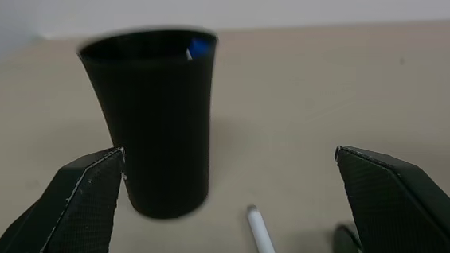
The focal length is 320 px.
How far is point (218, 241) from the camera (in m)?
0.211
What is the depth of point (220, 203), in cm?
24.7
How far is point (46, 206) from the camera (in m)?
0.064
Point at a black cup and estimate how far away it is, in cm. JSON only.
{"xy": [140, 104], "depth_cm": 18.2}
